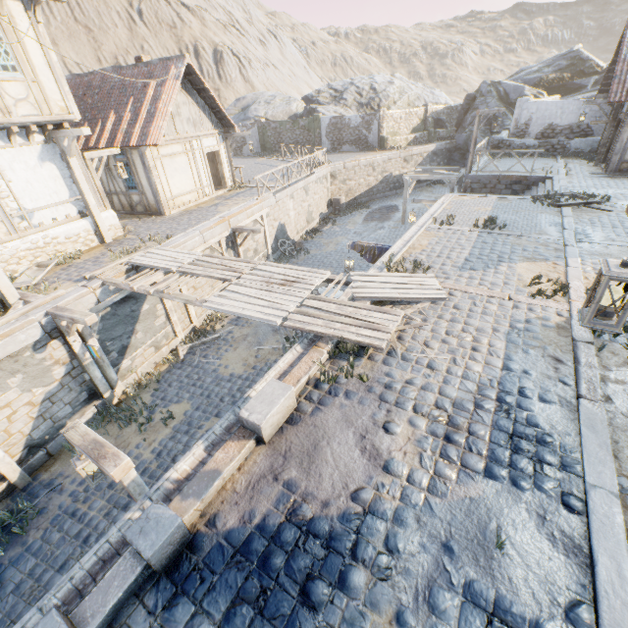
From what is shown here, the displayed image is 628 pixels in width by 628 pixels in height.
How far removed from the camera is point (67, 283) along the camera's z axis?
916cm

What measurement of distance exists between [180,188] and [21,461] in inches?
489

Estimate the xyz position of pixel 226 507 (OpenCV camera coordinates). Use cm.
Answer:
(-100, 220, 356)

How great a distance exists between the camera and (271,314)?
6.41 m

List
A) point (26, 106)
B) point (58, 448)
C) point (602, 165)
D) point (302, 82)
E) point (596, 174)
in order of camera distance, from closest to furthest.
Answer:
point (58, 448) → point (26, 106) → point (596, 174) → point (602, 165) → point (302, 82)

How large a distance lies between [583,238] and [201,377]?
39.9ft

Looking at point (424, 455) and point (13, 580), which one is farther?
point (13, 580)

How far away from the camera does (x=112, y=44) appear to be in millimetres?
49281

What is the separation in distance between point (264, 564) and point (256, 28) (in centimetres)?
10620

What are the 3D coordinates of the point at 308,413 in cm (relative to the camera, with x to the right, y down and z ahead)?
(-8, 145, 457)

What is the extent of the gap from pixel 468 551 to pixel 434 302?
15.3 feet

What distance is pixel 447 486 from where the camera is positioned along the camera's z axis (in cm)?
357

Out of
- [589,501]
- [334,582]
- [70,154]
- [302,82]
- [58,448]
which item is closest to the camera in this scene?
[334,582]

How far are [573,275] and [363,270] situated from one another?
938 cm

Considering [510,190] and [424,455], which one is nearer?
[424,455]

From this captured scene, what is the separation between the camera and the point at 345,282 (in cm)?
766

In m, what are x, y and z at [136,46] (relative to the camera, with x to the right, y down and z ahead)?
(-28.61, -43.19, 50.72)

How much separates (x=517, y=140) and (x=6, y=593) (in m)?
29.6

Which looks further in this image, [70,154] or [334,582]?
[70,154]

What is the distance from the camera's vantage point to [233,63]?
176 ft

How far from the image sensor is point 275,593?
9.50ft

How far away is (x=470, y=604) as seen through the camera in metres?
2.73

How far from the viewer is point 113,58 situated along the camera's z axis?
4834cm
